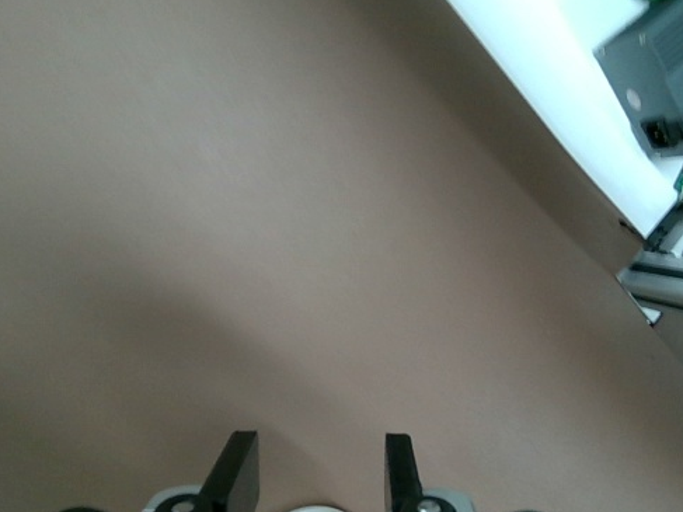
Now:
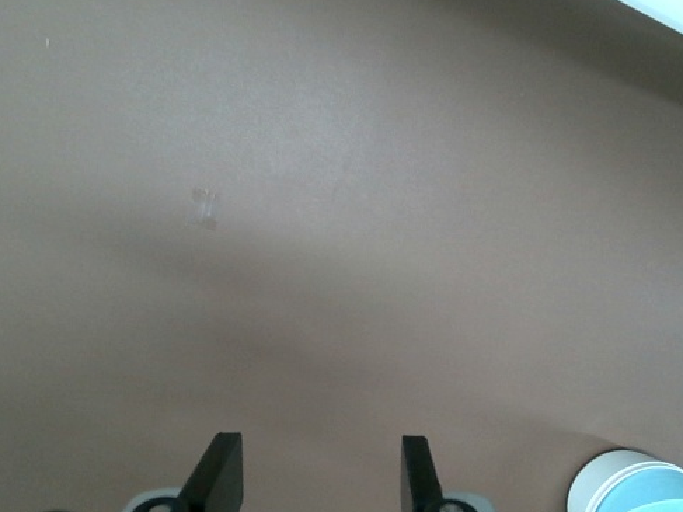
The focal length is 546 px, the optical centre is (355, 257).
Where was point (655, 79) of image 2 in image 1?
[497, 139]
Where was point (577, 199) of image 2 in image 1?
[380, 221]
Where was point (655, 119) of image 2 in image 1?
[484, 178]
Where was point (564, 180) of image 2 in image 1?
[374, 195]
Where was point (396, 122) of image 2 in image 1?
[221, 55]
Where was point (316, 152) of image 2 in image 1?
[118, 42]
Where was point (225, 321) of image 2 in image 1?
out of view
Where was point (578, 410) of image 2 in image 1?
[302, 446]
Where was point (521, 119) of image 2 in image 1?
[353, 115]
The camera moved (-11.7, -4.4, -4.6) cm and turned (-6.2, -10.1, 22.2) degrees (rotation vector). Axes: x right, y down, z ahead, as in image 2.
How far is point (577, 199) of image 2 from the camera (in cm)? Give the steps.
Match in image 1: (380, 221)
Lens distortion: small
With the camera's turn undone = (380, 221) rotated by (6.2, 10.1, -22.2) degrees = (449, 135)
Shift in x = 449 - 577 = -128 px
Pixels from centre = 449 - 355 = 94 px
Depth = (focal length · move right - pixels from centre · move ahead) / shift = (546 · (-11.7) - 94 · (-4.6)) / (-128) = (-6388.2 - (-432.4)) / (-128) = -5955.8 / (-128) = 46.5 cm
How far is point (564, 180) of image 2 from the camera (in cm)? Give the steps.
Match in image 1: (374, 195)
Lens distortion: small
With the camera's turn undone = (374, 195) rotated by (6.2, 10.1, -22.2) degrees = (433, 112)
Shift in x = 433 - 564 = -131 px
Pixels from centre = 433 - 355 = 78 px
Depth = (focal length · move right - pixels from centre · move ahead) / shift = (546 · (-11.7) - 78 · (-4.6)) / (-131) = (-6388.2 - (-358.8)) / (-131) = -6029.4 / (-131) = 46.0 cm
